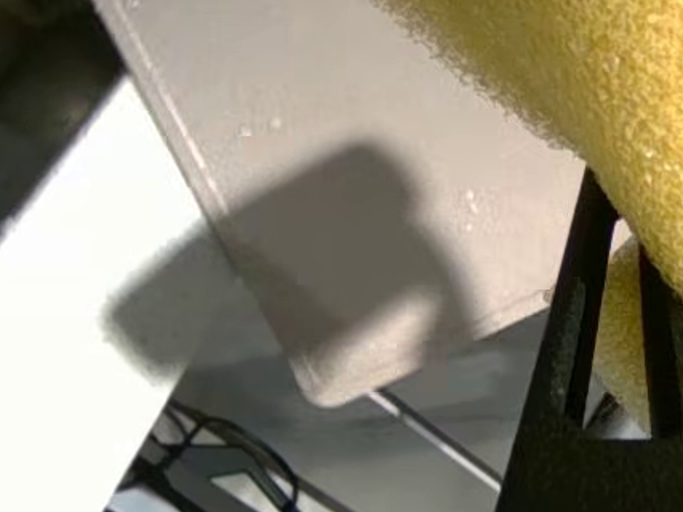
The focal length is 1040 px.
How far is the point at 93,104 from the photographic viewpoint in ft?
1.70

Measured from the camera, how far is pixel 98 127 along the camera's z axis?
1.683 feet

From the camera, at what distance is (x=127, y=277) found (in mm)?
510

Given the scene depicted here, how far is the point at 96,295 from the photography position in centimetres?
50.0

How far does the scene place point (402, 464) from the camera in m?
1.24

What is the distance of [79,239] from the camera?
1.638 feet

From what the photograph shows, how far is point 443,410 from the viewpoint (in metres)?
1.06

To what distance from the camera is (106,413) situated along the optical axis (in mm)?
493
